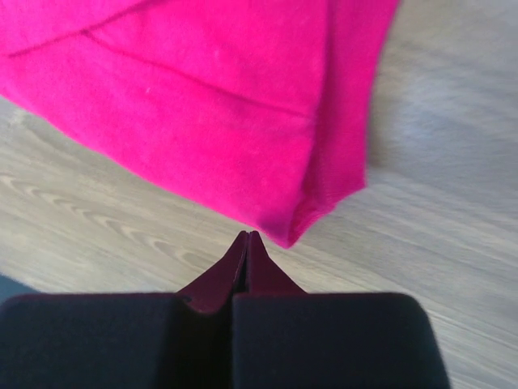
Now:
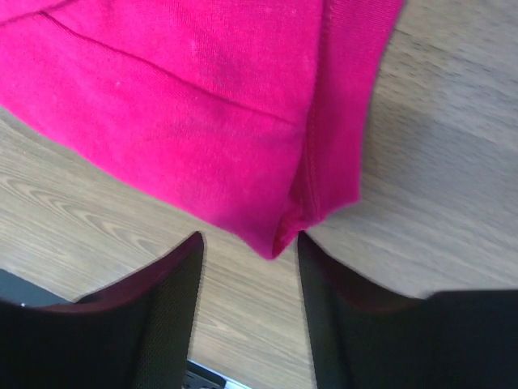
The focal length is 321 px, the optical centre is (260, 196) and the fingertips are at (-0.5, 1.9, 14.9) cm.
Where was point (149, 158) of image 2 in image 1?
[174, 156]
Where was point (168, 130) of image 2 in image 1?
[193, 129]
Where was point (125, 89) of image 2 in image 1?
[154, 95]
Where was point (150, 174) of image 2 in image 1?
[174, 172]
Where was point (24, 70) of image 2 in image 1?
[63, 83]
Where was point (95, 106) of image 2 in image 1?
[126, 112]
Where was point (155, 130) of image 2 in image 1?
[181, 131]
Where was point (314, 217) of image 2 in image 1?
[325, 206]
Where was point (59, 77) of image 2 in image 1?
[94, 87]
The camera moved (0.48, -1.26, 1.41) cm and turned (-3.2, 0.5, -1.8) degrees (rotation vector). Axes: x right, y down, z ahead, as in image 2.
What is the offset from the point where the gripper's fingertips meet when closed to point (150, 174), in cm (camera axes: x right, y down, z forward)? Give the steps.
In image 1: (174, 172)
Lens distortion: small
Corrected for the turn = (174, 172) rotated by (3.2, -0.5, 1.8) degrees = (172, 151)
Shift in y = 151 - 174 = -23 px
Pixels from centre = 151 - 196 = -45 px
Depth = (focal length × move down - pixels from centre × move ahead) / shift = (321 × (-1.26) - (-45) × 1.41) / (-23) = (-404.46 - (-63.45)) / (-23) = -341.01 / (-23) = 14.8 cm
Right of the camera = (x - centre x) × depth / focal length = (150 - 260) × 14.8 / 321 = -5.1 cm
Down from the camera = (y - centre y) × depth / focal length = (174 - 196) × 14.8 / 321 = -1.0 cm
Offset = (right, down, depth) - fingertips = (-5.1, -1.0, 14.8) - (-0.5, 1.9, 14.9) = (-4.6, -2.9, -0.1) cm
Would the fingertips close on that exact spot? no
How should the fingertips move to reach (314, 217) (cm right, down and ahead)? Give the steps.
In image 1: (325, 206)
Lens distortion: small
Corrected for the turn = (325, 206) rotated by (3.2, -0.5, 1.8) degrees = (322, 190)
Shift in y = 190 - 217 = -27 px
Pixels from centre = 190 - 196 = -6 px
Depth = (focal length × move down - pixels from centre × move ahead) / shift = (321 × (-1.26) - (-6) × 1.41) / (-27) = (-404.46 - (-8.46)) / (-27) = -396 / (-27) = 14.7 cm
Right of the camera = (x - centre x) × depth / focal length = (314 - 260) × 14.7 / 321 = 2.5 cm
Down from the camera = (y - centre y) × depth / focal length = (217 - 196) × 14.7 / 321 = 1.0 cm
Offset = (right, down, depth) - fingertips = (2.5, 1.0, 14.7) - (-0.5, 1.9, 14.9) = (3.0, -0.9, -0.2) cm
Would the fingertips close on that exact spot? maybe
